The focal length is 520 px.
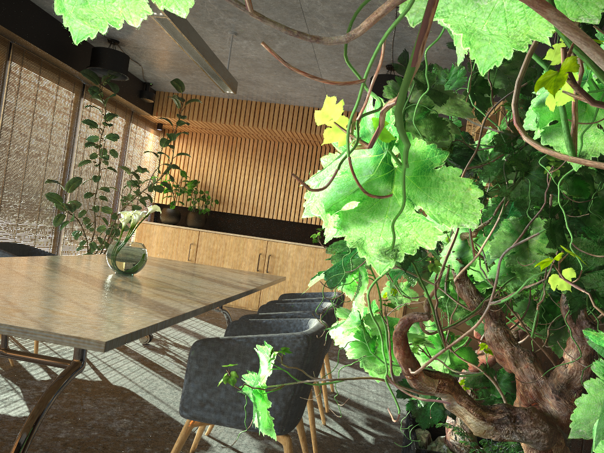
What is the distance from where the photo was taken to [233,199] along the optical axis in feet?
32.8

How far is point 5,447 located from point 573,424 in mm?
3312

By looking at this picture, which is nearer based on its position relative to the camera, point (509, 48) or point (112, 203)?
point (509, 48)

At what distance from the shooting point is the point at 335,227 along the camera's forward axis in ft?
0.98

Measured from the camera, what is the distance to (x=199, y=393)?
2545mm

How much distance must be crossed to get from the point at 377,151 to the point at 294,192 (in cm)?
958

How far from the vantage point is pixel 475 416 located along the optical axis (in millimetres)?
785

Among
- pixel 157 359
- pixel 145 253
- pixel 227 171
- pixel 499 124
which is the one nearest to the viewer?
pixel 499 124

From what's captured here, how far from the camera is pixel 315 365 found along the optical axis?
2666 millimetres

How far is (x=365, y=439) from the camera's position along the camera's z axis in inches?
149

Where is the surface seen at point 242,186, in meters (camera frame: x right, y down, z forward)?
(-1.11, -0.75, 9.77)

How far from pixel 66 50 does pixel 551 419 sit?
6.85 meters

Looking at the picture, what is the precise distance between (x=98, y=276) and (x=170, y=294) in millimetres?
707

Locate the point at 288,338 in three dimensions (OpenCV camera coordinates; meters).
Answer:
(-0.06, 0.54, 2.52)

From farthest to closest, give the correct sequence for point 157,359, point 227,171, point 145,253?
point 227,171 → point 157,359 → point 145,253

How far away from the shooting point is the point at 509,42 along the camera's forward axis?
253 mm

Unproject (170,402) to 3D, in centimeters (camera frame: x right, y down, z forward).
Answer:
(-100, 134, 398)

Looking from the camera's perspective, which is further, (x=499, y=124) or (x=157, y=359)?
(x=157, y=359)

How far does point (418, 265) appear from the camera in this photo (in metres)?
1.35

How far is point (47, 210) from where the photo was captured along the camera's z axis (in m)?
6.78

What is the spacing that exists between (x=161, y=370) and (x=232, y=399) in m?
2.50

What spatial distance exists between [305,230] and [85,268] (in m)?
6.08

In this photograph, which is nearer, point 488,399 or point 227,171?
point 488,399
